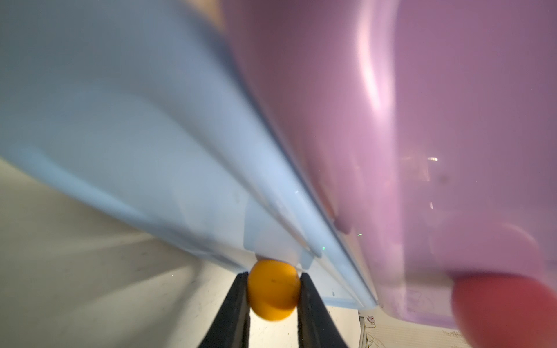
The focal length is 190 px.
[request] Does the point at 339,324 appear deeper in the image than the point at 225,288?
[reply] yep
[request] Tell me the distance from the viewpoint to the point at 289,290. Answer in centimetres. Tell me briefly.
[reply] Close to 8.4 cm.
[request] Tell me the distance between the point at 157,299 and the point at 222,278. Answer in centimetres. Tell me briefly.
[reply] About 3.8 cm.
